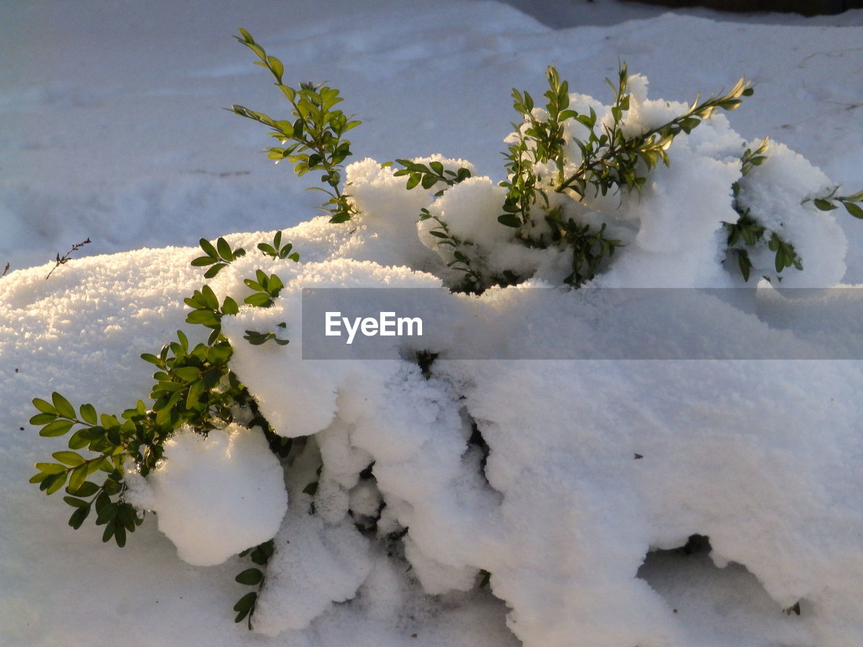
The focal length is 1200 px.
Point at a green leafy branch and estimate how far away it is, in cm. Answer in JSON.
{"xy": [634, 149], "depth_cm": 79.0}
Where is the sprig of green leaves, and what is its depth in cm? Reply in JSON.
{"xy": [308, 132], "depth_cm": 89.5}
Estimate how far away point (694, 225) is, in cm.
79.8
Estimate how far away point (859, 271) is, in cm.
117.5
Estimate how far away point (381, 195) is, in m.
0.93
